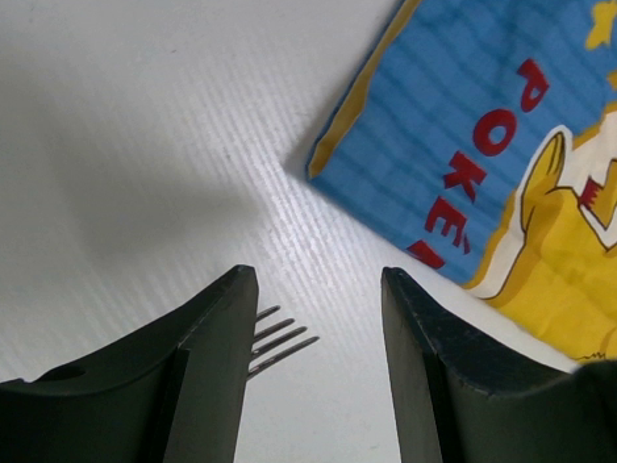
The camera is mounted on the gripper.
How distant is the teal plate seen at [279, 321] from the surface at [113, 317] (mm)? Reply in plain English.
I can't tell, because I don't see any teal plate.

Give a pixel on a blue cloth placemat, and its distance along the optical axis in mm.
[504, 69], 194mm

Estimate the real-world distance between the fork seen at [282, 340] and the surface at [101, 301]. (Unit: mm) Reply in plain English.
Straight line: 65mm.

